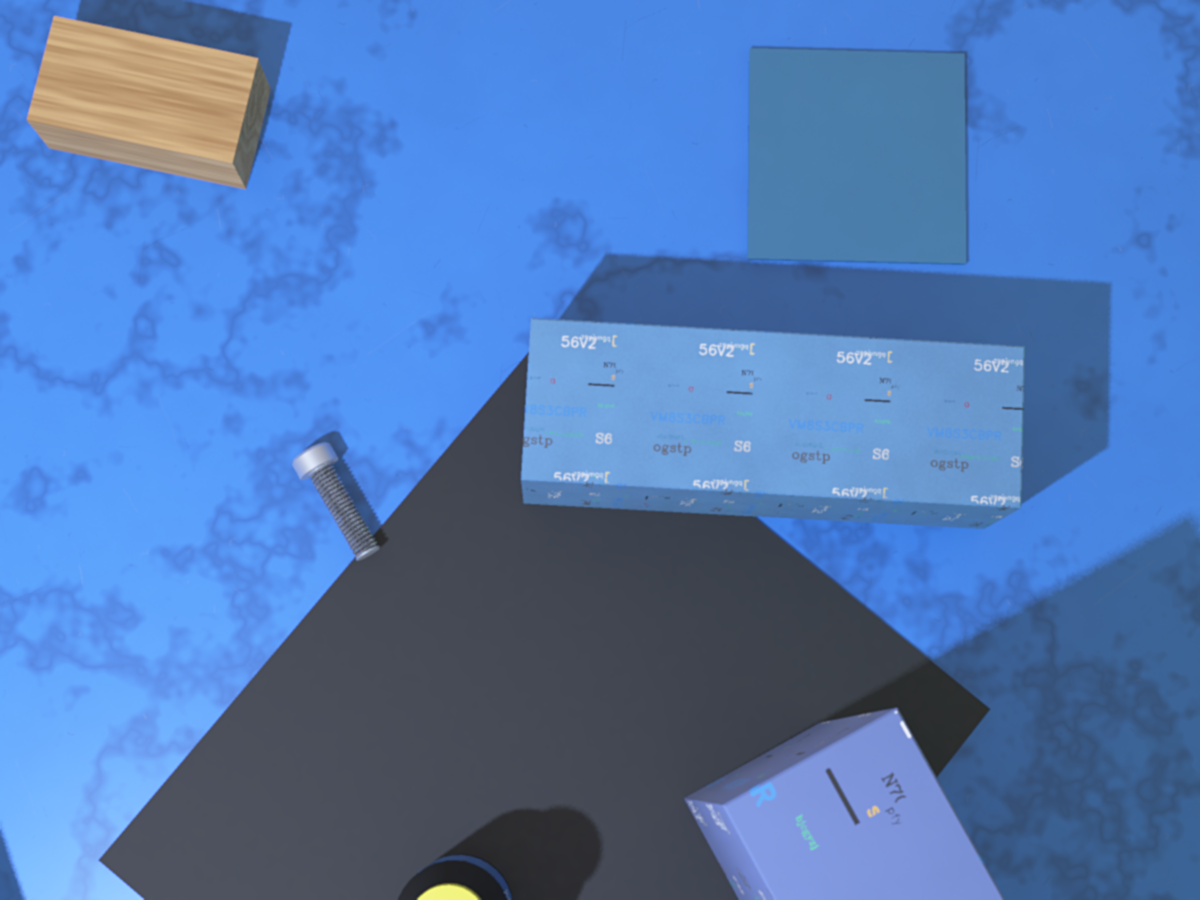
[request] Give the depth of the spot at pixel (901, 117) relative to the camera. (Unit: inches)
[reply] 37.2 inches
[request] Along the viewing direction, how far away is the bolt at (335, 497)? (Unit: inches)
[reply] 35.4 inches
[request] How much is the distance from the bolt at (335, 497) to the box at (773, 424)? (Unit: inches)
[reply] 7.7 inches
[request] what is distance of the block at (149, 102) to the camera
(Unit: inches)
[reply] 35.4 inches
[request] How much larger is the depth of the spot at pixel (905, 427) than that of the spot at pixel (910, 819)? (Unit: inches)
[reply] 6.1 inches
